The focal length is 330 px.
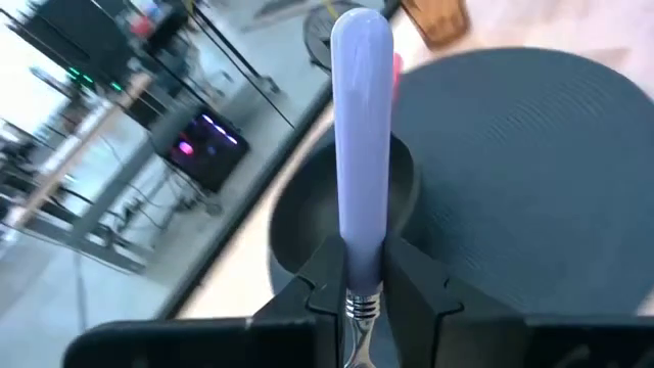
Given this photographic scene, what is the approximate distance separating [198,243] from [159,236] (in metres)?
0.683

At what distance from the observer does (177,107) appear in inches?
104.98

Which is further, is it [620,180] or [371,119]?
[620,180]

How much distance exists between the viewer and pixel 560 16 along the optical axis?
14.19 inches

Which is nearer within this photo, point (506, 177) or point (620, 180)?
point (620, 180)

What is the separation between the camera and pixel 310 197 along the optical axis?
34.1 cm

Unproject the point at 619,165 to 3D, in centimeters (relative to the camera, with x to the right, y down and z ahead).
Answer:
(21.4, -1.7, 24.1)

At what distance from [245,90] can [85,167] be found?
1.758 metres

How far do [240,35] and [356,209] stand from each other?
4.772 meters

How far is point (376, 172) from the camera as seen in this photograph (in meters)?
0.089

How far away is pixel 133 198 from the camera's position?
2990 mm

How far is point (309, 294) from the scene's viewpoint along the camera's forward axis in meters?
0.066

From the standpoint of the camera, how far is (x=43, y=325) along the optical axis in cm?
307.0

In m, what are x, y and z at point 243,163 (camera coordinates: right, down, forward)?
(-0.698, -0.199, 2.686)

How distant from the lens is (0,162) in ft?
8.812

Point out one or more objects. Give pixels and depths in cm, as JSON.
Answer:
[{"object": "lavender handle", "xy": [364, 122], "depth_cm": 8.4}]

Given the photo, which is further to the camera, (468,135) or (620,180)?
(468,135)

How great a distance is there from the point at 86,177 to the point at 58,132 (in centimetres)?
46.6
